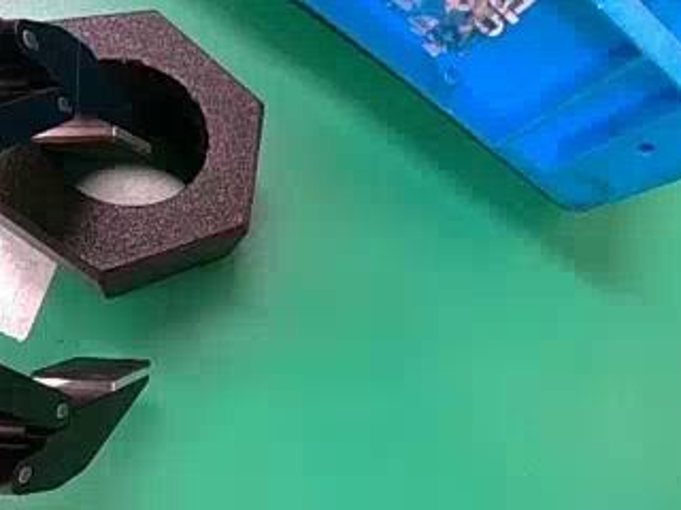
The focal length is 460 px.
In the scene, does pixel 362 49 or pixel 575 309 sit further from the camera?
pixel 575 309

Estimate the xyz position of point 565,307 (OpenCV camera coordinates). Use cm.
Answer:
(13.8, 3.2, 27.9)

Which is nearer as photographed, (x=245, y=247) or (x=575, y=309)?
(x=245, y=247)

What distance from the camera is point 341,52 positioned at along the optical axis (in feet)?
0.828

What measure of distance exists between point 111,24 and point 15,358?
0.124 meters

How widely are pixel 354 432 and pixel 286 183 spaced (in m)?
0.123

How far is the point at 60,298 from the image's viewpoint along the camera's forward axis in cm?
17.9

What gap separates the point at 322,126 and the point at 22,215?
0.142 meters

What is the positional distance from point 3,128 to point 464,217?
21.9 cm

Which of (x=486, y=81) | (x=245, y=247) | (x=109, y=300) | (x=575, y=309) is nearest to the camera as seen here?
(x=109, y=300)

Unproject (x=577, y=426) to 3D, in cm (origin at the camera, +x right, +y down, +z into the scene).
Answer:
(14.0, 10.1, 26.6)

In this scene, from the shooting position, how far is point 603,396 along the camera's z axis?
278mm

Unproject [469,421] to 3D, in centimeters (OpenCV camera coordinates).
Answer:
(6.8, 8.8, 23.9)

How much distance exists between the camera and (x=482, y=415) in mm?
242

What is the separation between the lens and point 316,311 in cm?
21.9

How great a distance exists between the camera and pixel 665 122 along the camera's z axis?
0.203 meters

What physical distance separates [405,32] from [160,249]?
6.49 inches

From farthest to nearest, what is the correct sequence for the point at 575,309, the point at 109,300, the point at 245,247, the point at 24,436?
the point at 575,309
the point at 245,247
the point at 109,300
the point at 24,436

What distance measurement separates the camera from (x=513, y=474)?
24.3cm

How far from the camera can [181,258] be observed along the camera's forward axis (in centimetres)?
17.3

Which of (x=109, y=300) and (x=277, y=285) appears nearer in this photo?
(x=109, y=300)

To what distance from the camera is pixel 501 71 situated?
22.9 cm

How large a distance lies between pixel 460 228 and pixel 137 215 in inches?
6.76
